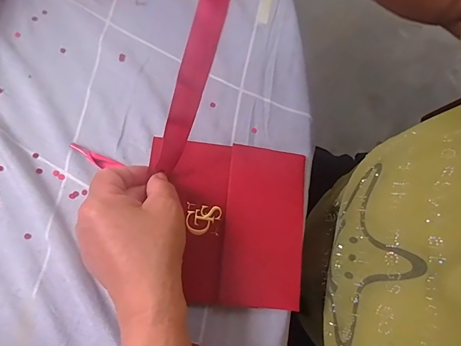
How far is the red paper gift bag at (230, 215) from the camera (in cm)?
28.9
